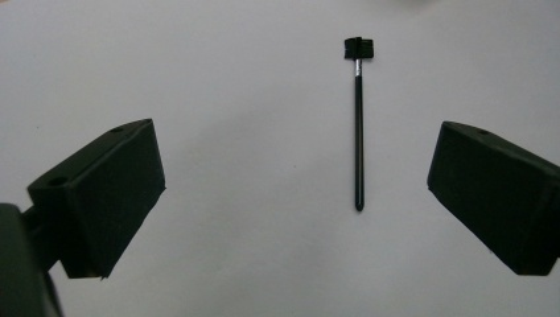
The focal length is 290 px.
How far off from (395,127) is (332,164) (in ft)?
0.20

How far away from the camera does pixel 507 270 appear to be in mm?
167

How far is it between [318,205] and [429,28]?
0.21m

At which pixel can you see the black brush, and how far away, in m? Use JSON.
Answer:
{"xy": [358, 124], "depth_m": 0.214}

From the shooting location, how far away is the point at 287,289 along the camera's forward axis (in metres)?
0.16

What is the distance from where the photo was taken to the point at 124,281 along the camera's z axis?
16.1 centimetres

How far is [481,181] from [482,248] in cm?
13.4

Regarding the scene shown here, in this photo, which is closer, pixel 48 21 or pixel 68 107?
pixel 68 107

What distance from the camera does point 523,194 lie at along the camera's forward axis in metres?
0.06

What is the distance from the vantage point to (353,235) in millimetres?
177

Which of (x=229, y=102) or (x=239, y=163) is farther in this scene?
(x=229, y=102)

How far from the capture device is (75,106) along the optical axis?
0.23 m

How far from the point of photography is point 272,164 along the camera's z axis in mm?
201

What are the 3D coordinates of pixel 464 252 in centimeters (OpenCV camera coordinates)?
(11.2, 5.8, 17.2)

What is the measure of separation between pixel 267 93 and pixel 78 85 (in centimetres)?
15.9

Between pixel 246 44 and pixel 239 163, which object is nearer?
pixel 239 163

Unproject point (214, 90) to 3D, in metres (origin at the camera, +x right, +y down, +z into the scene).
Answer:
(-0.052, -0.055, 0.234)

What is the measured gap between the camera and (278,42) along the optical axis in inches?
10.32
